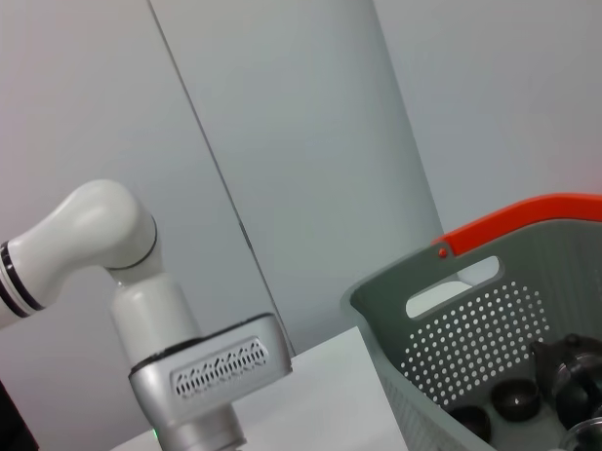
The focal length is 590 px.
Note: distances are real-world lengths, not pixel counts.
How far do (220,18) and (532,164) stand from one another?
1.498 ft

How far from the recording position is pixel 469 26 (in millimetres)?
707

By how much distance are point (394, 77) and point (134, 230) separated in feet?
1.794

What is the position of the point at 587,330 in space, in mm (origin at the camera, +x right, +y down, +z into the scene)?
(295, 109, 609)

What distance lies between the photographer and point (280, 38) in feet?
2.759

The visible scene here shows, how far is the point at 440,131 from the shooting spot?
0.830 metres

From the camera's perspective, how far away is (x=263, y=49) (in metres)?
0.841

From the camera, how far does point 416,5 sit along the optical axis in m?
0.762

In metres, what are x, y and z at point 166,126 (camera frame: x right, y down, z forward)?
(-0.190, -0.140, 0.840)

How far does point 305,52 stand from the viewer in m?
0.851

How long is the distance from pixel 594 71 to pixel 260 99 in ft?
1.464

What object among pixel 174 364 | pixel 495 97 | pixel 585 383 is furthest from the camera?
pixel 495 97

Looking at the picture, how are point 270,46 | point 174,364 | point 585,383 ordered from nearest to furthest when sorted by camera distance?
point 174,364 → point 585,383 → point 270,46

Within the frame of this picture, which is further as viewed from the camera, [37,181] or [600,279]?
[37,181]

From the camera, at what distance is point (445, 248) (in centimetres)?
57.7

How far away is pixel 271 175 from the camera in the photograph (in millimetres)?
881

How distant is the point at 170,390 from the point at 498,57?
51.8cm

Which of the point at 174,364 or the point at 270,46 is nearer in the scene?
the point at 174,364

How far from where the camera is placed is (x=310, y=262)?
0.919 metres

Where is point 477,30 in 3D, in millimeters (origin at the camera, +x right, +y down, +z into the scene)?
(208, -230, 698)

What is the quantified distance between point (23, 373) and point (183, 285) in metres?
0.261
